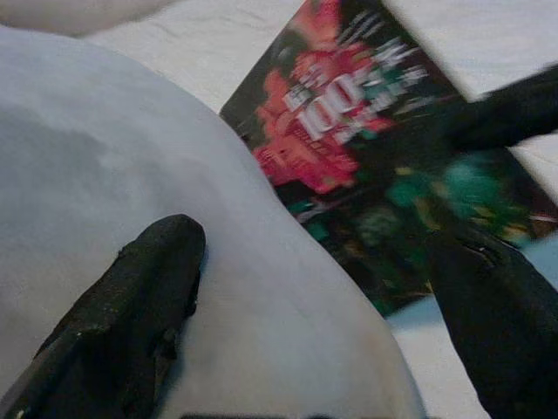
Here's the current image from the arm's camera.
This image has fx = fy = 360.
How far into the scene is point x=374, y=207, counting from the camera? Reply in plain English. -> Point x=374, y=207 has a depth from the camera of 0.235 meters.
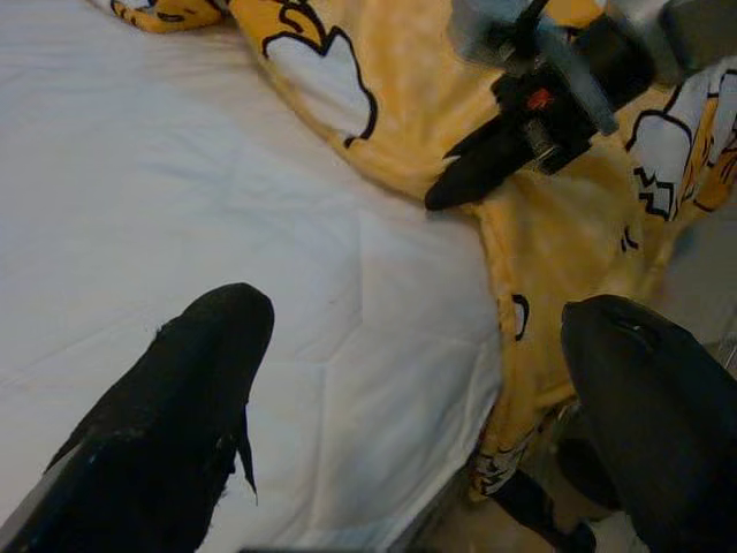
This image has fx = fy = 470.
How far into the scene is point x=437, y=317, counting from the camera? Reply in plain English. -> Point x=437, y=317 has a depth from the camera of 0.285 meters.
